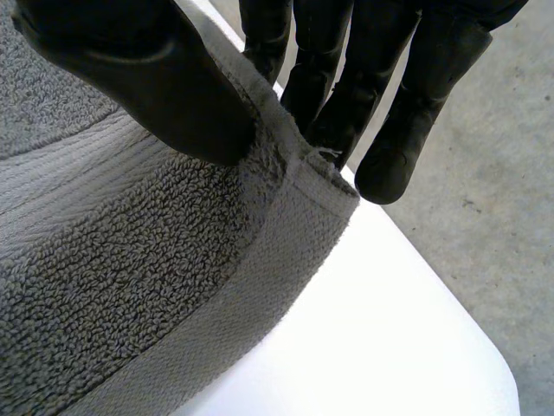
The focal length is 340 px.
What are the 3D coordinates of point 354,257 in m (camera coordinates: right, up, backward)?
(0.106, -0.069, -0.449)

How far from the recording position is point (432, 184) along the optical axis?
52.5 cm

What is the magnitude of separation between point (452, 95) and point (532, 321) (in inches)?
13.61

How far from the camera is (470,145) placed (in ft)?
1.60

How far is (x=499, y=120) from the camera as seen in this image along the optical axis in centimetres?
46.4

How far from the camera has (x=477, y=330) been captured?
0.51 meters

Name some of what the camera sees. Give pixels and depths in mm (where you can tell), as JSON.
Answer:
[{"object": "grey towel", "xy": [131, 286]}, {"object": "flat woven hem", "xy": [286, 252]}, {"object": "white table", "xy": [373, 347], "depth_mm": 381}]

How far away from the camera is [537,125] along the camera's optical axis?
443 millimetres

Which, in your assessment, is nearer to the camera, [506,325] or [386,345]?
[386,345]

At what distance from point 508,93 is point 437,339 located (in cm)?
34.3

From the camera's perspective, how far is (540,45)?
16.84 inches

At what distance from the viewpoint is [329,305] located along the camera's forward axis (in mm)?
382

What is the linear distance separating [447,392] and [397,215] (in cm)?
26.0

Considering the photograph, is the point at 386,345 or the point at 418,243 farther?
the point at 418,243

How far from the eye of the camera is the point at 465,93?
48.0 cm

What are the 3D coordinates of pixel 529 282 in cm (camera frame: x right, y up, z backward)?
(36.3, -11.1, -48.0)

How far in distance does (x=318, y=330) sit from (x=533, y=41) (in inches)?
17.70
